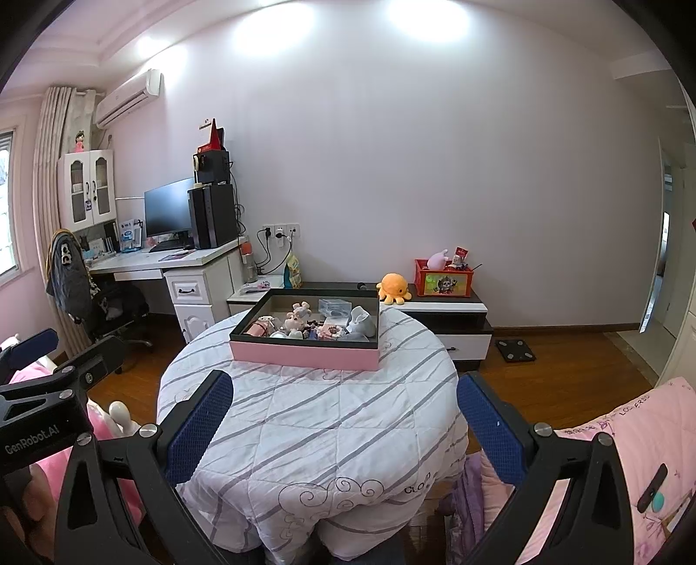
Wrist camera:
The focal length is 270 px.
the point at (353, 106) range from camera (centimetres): 131.8
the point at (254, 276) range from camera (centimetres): 171.3
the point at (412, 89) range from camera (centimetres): 123.0
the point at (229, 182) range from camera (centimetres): 147.6
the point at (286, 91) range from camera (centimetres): 130.5
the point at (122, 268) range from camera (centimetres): 130.6
